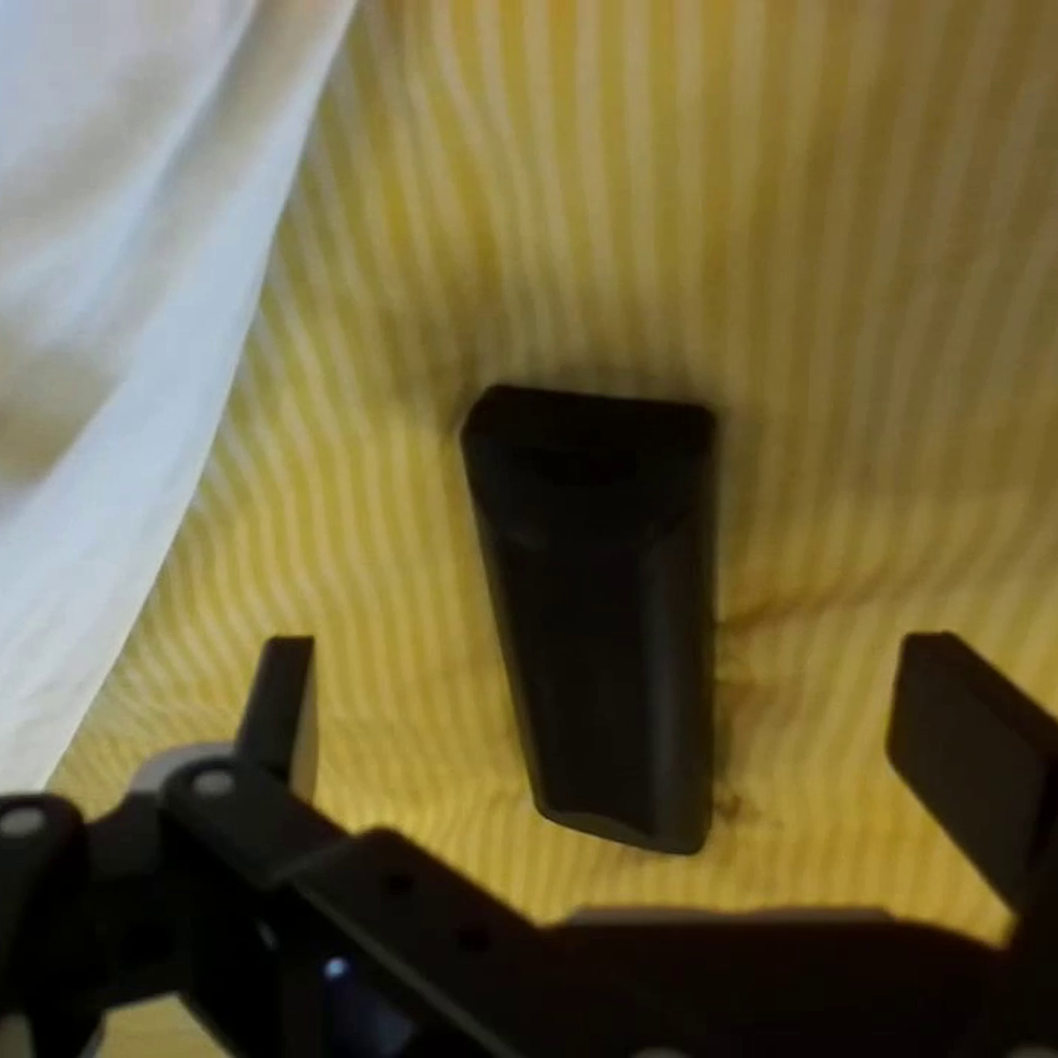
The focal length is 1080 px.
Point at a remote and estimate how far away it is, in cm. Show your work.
Position in the image: (597, 632)
Edge pixels: (497, 619), (716, 621)
Span in the image = √((716 - 497)² + (621 - 619)²) = 219 px
True span ≈ 5.2 cm
Depth = focal length · true span / span in the image = 1080 · 5.2 / 219 = 25.6 cm
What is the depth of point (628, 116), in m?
0.178
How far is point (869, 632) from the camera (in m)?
0.247
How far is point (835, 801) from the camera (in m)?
0.291
